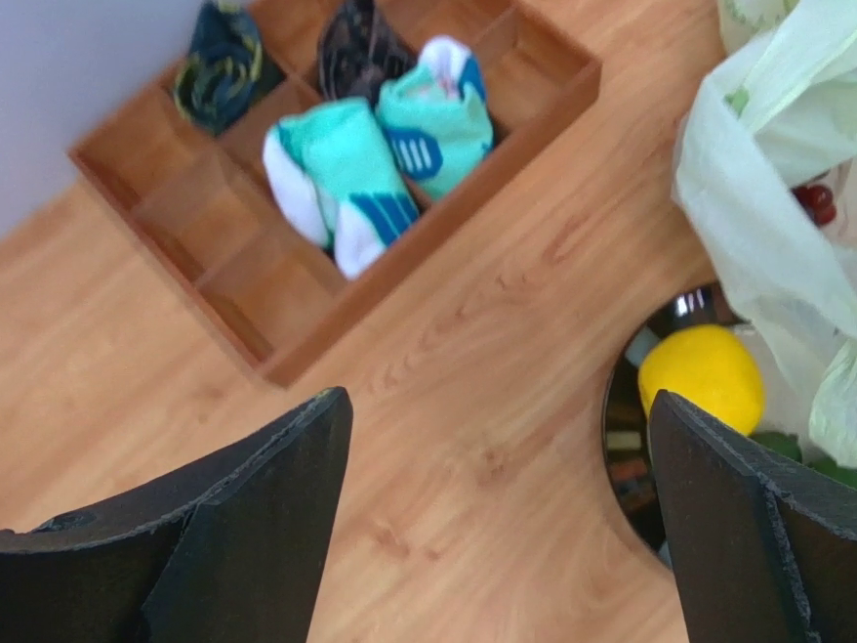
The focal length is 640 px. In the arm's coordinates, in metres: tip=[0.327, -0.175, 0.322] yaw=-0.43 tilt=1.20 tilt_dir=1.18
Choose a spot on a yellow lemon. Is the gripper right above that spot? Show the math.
Yellow lemon: pixel (700, 366)
Spot straight below the gripper: (539, 497)
Error right in the picture ≈ 0.101 m
Error up in the picture ≈ 0.074 m
Picture right, in the arm's axes = (cos(yaw), sin(yaw)) = (cos(-0.43), sin(-0.43)) = (0.909, -0.417)
Picture up, in the arm's axes = (-sin(yaw), cos(yaw)) = (0.417, 0.909)
Move = error right * picture right + error up * picture up = 0.101 * (0.909, -0.417) + 0.074 * (0.417, 0.909) = (0.123, 0.025) m
Target = tip + move = (0.327, -0.175) + (0.123, 0.025) = (0.450, -0.150) m
Distance to move = sqrt(0.123^2 + 0.025^2) = 0.126 m
Lined up (within 0.02 m)? 0.126 >= 0.02, so no
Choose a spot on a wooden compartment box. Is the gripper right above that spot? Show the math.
Wooden compartment box: pixel (179, 179)
Spot straight below the gripper: (539, 497)
Error right in the picture ≈ -0.278 m
Error up in the picture ≈ 0.235 m
Picture right, in the arm's axes = (cos(yaw), sin(yaw)) = (cos(-0.43), sin(-0.43)) = (0.909, -0.417)
Picture up, in the arm's axes = (-sin(yaw), cos(yaw)) = (0.417, 0.909)
Move = error right * picture right + error up * picture up = -0.278 * (0.909, -0.417) + 0.235 * (0.417, 0.909) = (-0.155, 0.330) m
Target = tip + move = (0.327, -0.175) + (-0.155, 0.330) = (0.172, 0.155) m
Distance to move = sqrt((-0.155)^2 + 0.330^2) = 0.365 m
Lined up (within 0.02 m)? 0.365 >= 0.02, so no
